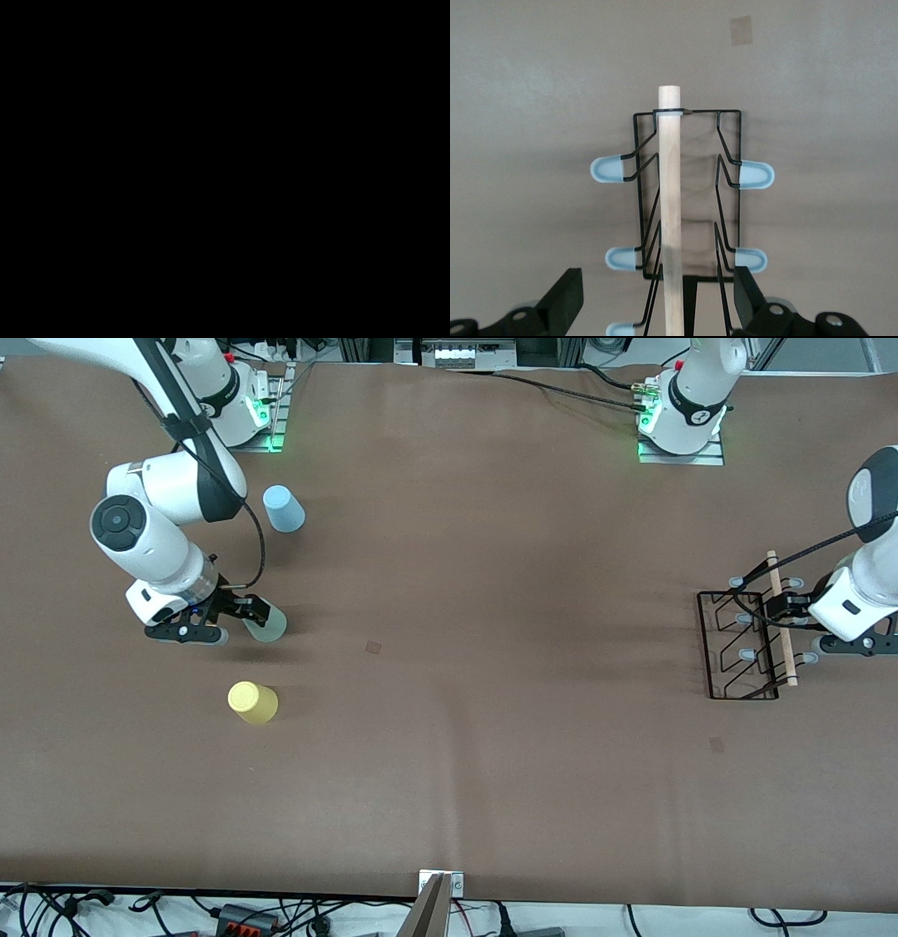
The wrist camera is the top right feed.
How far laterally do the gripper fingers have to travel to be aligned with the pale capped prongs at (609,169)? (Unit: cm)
Left 3.7 centimetres.

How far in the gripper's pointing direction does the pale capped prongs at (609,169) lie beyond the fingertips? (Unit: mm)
36 millimetres.

